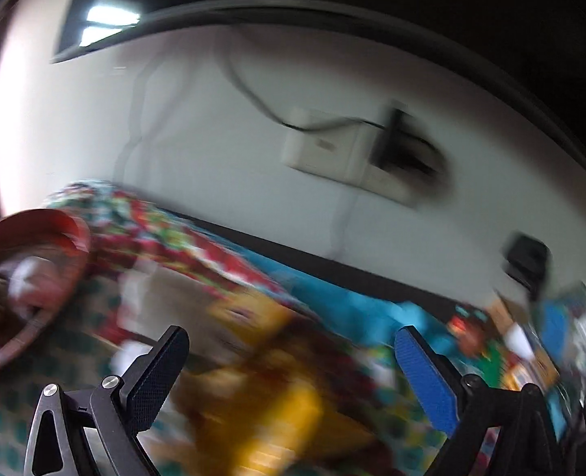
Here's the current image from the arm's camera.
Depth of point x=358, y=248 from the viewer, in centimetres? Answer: ~36.5 centimetres
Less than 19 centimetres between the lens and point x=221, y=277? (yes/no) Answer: no
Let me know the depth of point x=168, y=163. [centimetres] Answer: ~37.3 centimetres
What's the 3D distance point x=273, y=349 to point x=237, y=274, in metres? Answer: ~0.115 metres
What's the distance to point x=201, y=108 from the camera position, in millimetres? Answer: ~322 millimetres
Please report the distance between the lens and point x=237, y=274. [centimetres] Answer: ~28.1 centimetres
